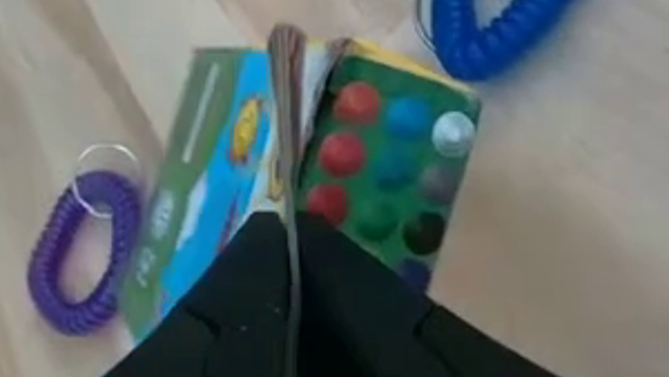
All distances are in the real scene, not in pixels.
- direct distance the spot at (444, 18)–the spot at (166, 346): 13 cm.
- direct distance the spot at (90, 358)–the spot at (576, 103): 16 cm.
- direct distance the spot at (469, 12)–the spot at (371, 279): 11 cm.
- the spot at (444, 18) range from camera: 18 cm.
